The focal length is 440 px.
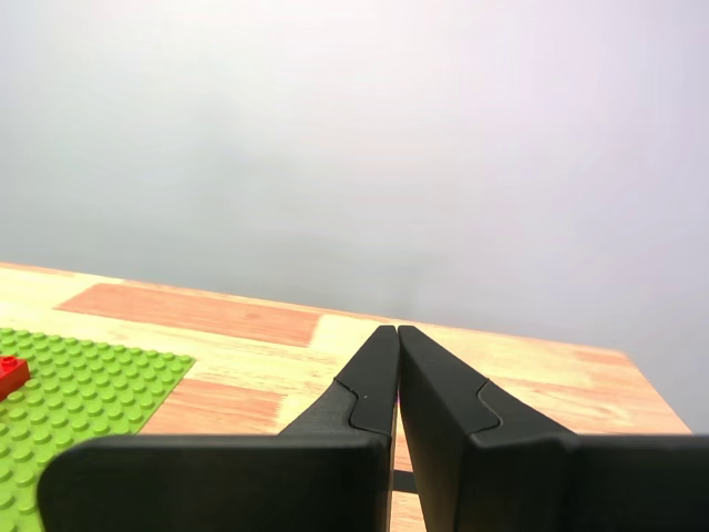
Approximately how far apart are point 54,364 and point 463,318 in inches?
34.88

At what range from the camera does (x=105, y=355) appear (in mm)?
402

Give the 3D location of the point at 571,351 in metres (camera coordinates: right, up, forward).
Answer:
(0.244, -0.100, 0.508)

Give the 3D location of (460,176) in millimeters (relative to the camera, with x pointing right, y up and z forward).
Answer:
(218, 198, 970)

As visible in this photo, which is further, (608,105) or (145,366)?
(608,105)

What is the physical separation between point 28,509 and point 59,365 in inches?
6.02

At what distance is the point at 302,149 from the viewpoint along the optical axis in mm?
987

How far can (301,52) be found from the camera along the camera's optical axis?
0.912 m

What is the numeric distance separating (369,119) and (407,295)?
0.428 m

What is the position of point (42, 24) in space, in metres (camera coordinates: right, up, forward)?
(-0.699, 0.528, 0.951)

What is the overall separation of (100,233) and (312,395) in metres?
0.981

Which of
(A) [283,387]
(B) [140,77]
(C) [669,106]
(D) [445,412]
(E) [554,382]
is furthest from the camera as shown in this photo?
(B) [140,77]

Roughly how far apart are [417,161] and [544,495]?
0.967 meters

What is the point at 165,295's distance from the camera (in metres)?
0.530

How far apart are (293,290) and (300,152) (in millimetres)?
350

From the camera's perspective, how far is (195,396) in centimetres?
37.0

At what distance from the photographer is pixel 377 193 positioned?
3.300 feet

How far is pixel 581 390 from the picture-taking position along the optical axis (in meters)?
0.437

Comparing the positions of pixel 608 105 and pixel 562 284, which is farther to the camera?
pixel 562 284

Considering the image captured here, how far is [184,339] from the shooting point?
1.467ft

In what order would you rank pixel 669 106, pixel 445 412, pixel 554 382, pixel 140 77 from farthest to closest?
pixel 140 77 > pixel 669 106 > pixel 554 382 > pixel 445 412

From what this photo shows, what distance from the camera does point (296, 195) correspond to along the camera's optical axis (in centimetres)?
102.9

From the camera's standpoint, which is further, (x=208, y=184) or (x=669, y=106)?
(x=208, y=184)
